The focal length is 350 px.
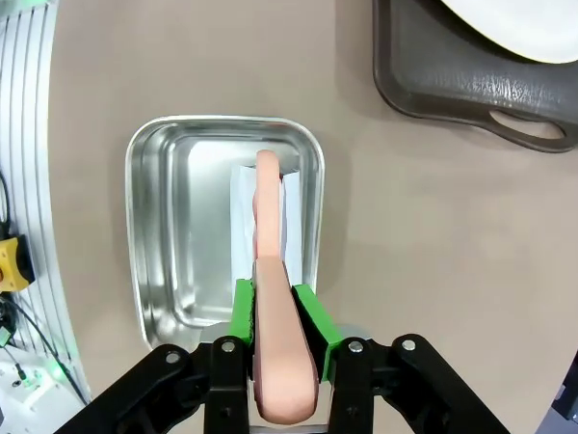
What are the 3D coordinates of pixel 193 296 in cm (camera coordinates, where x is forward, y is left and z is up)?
(29.1, 8.3, -6.9)

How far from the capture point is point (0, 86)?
38.4 cm

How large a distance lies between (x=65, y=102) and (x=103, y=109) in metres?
0.044

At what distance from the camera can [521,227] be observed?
270 mm

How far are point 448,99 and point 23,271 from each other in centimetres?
59.3

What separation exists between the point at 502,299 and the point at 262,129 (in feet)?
0.881

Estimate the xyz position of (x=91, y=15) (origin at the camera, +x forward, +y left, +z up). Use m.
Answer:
(0.235, 0.172, 0.176)

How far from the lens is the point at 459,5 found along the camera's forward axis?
8.14 inches

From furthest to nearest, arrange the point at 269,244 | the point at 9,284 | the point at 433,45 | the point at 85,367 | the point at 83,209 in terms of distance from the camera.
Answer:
the point at 9,284 → the point at 85,367 → the point at 83,209 → the point at 433,45 → the point at 269,244

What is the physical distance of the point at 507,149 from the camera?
25.5 centimetres

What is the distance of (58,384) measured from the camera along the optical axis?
0.488 m

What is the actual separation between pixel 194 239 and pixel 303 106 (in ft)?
0.450

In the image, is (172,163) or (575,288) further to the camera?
(575,288)

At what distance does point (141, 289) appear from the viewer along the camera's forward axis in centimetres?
23.2

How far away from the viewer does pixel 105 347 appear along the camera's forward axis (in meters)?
0.308

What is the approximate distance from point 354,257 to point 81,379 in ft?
1.761

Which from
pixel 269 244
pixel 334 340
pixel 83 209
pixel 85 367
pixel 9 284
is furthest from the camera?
pixel 9 284

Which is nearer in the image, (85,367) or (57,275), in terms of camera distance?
(85,367)

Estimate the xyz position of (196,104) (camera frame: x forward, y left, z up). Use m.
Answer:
(0.255, 0.072, 0.087)

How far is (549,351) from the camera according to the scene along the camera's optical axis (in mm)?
302

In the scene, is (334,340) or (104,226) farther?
(104,226)

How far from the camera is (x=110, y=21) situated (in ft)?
0.779

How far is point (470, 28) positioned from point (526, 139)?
102 millimetres
